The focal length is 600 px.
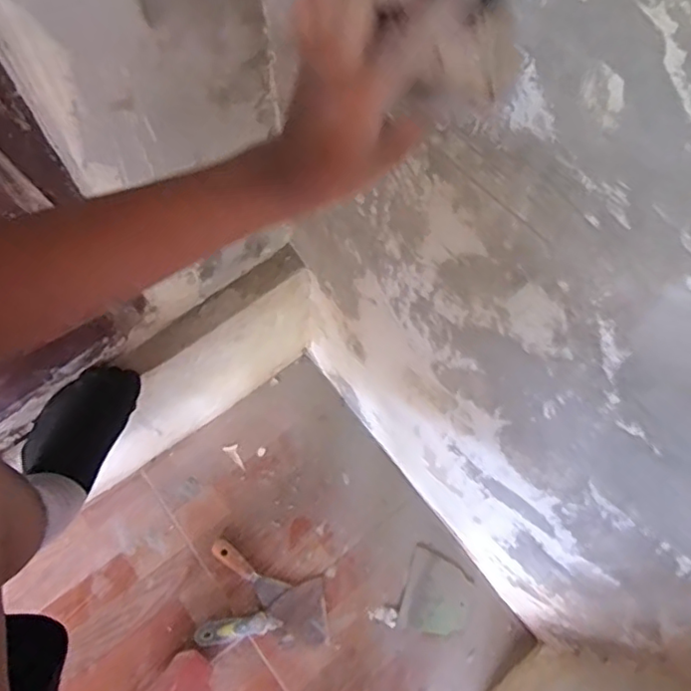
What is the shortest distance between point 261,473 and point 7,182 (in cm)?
69.2

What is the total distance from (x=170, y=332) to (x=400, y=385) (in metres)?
0.305

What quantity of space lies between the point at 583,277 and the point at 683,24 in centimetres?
16.0

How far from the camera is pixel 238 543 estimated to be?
100.2 cm

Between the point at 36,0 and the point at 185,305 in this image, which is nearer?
the point at 36,0

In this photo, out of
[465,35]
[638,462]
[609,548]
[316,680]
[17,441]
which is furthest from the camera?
[316,680]

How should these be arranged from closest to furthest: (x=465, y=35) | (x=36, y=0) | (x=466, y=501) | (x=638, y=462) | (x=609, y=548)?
(x=465, y=35) < (x=36, y=0) < (x=638, y=462) < (x=609, y=548) < (x=466, y=501)

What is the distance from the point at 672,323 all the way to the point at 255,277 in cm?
57.0

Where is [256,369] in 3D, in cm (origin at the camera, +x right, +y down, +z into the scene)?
(-15.3, 4.2, 103.3)

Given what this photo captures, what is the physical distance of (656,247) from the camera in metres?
0.309

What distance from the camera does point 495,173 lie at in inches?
15.02

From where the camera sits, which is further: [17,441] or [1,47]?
[17,441]

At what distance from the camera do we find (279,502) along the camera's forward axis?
1.031m

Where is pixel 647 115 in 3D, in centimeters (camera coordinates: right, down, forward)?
(13.5, -10.3, 27.0)

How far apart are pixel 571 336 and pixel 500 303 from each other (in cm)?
7.0

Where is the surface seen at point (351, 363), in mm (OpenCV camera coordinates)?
(10, 28, 919)

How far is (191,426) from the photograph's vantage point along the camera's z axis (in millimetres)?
1038

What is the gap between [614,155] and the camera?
29.6 cm

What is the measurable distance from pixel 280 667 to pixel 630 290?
33.43 inches

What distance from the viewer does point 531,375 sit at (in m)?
0.490

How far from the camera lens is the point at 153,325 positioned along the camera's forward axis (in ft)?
2.469

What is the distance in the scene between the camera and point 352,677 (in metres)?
0.944

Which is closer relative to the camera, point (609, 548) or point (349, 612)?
point (609, 548)
